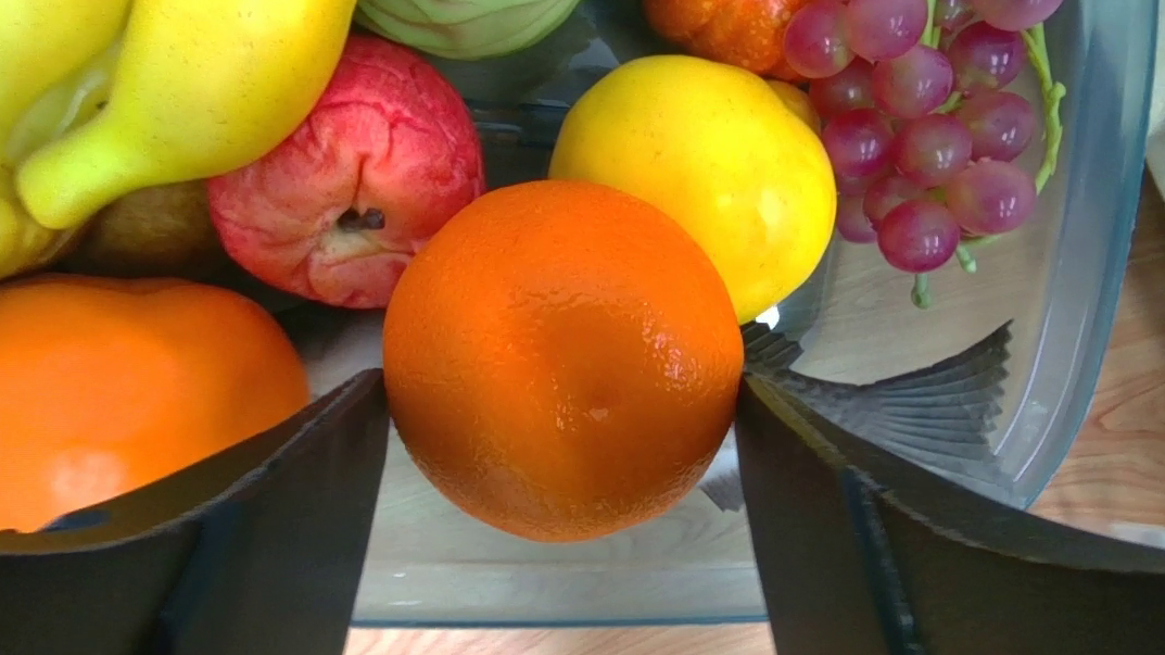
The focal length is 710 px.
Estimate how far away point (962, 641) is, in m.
0.065
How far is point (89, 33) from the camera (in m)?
0.116
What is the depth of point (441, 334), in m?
0.124
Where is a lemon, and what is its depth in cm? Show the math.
Position in the image: (680, 133)
Opposite edges: (597, 82), (822, 255)
Span in the image = sqrt((822 - 597)**2 + (255 - 82)**2) = 284 px
Physical span ~ 7.2 cm
Depth = focal length * physical span / span in the image = 710 * 7.2 / 284 = 18.0 cm
